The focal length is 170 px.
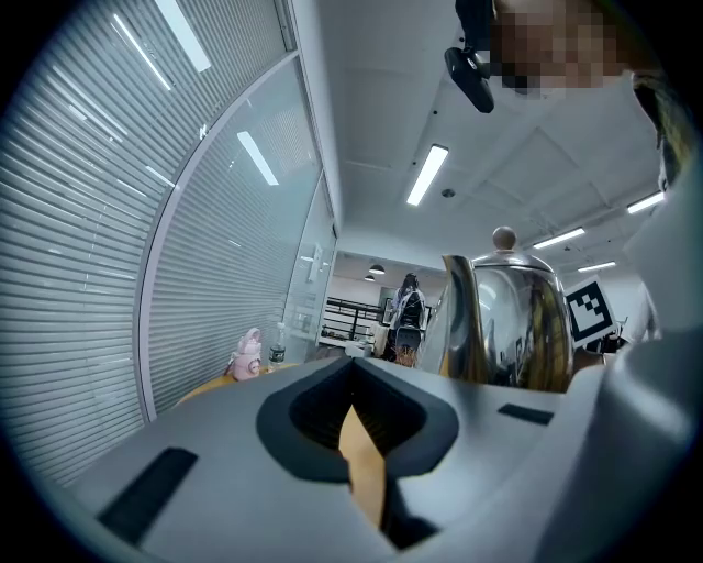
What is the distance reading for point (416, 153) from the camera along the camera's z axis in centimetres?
237.7

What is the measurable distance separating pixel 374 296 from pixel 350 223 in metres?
2.672

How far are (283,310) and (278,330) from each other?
0.729 meters

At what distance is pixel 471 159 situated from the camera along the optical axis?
2129 mm

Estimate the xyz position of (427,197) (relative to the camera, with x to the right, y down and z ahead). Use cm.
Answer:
(183.4, -196.0, 357.3)

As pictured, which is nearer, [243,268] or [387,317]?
[243,268]

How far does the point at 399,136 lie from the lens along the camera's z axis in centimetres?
211.4

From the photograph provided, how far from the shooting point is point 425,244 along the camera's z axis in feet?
12.586

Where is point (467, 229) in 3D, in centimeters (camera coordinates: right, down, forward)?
(316.8, -135.1, 392.2)

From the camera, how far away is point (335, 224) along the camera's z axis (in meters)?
2.903

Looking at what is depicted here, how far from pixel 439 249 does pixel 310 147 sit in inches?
146.41

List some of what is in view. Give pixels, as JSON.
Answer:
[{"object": "kettle", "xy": [510, 326]}]

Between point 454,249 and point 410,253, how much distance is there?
1.258 metres

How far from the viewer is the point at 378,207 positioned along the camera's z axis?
394.8 cm

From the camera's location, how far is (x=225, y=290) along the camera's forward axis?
2.109ft

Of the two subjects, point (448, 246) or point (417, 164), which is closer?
point (417, 164)

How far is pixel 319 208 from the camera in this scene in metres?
1.782

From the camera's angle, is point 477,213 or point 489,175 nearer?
point 489,175
